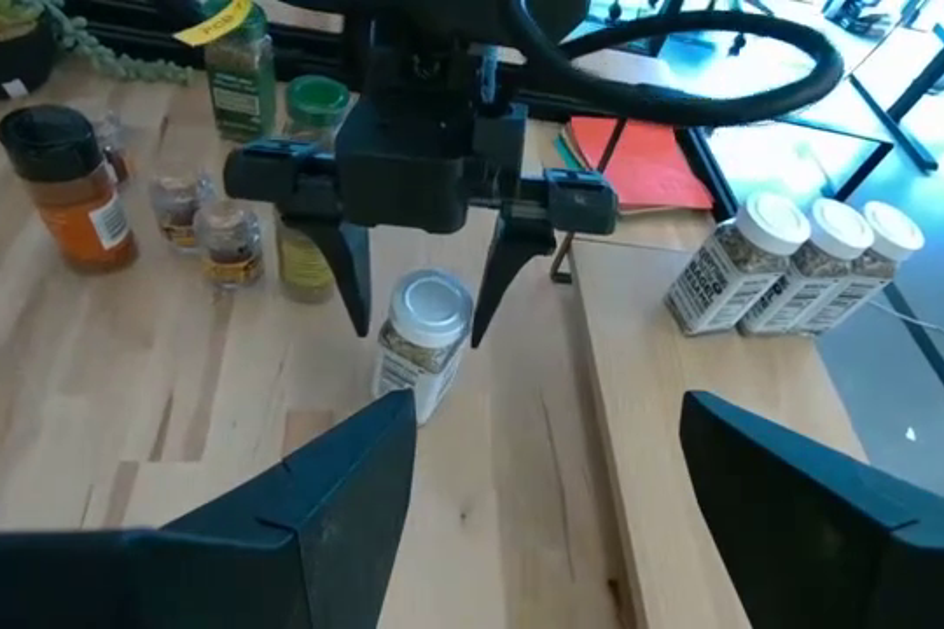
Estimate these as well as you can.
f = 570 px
> Sweeping your gaze down the frame from its upper edge, which would you notice first, the orange jar at [46, 137] or the white lid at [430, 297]?
the orange jar
> A person facing toward the camera: which side of the green-lidded jar at [240, 53] is the orange jar at [46, 137] on for them, left or right?
right
> Coming at the white lid from the side nearest the gripper: is that from the left or right in the image?
right
> In a swap of the orange jar at [46, 137] and the white lid, is the orange jar at [46, 137]'s trip across the image toward the left or right?
right
> On which side should I place a label so it stays clear of the green-lidded jar at [240, 53], left or right?
right
